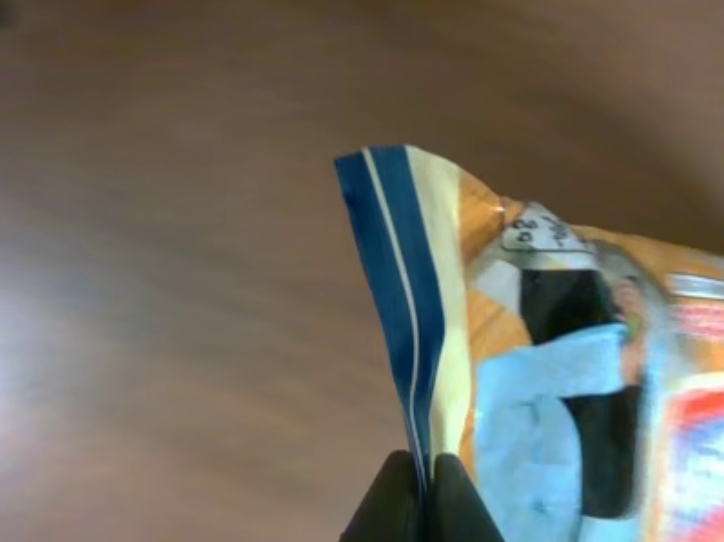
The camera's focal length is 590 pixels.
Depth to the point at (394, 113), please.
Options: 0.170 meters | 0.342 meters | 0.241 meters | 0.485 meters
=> 0.241 meters
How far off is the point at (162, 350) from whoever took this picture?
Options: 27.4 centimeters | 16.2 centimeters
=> 27.4 centimeters
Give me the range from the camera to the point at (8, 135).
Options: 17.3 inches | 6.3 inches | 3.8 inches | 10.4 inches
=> 10.4 inches
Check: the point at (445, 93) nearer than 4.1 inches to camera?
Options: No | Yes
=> No
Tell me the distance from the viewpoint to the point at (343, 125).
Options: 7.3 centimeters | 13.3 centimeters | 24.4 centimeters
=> 24.4 centimeters
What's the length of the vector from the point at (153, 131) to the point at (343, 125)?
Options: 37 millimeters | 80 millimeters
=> 80 millimeters
